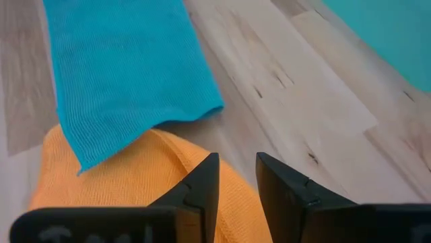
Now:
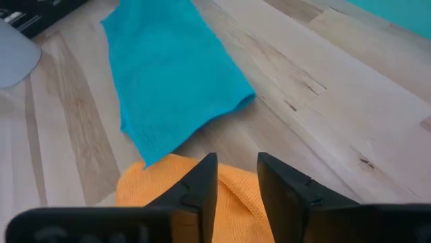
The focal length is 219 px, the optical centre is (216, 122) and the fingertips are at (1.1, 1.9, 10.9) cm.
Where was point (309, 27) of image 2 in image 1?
[292, 22]
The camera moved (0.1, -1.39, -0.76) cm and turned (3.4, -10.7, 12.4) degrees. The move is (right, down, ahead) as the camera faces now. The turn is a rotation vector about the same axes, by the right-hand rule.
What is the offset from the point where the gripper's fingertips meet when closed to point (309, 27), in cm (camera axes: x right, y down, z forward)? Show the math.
In image 1: (292, 22)
Lens distortion: small
Corrected for the turn = (292, 22) rotated by (-3.4, 10.7, -12.4) degrees = (314, 11)
Shift in y = 11 − 27 = -16 px
Pixels from centre = 11 − 122 = -111 px
Depth = (focal length × move down − pixels from centre × move ahead) / shift = (219 × (-1.39) − (-111) × (-0.76)) / (-16) = (-304.41 − 84.36) / (-16) = -388.77 / (-16) = 24.3 cm
Right of the camera = (x − centre x) × depth / focal length = (309 − 216) × 24.3 / 219 = 10.3 cm
Down from the camera = (y − centre y) × depth / focal length = (27 − 122) × 24.3 / 219 = -10.5 cm
Offset = (right, down, depth) − fingertips = (10.3, -10.5, 24.3) − (1.1, 1.9, 10.9) = (9.2, -12.4, 13.4) cm
Between the fingers? no
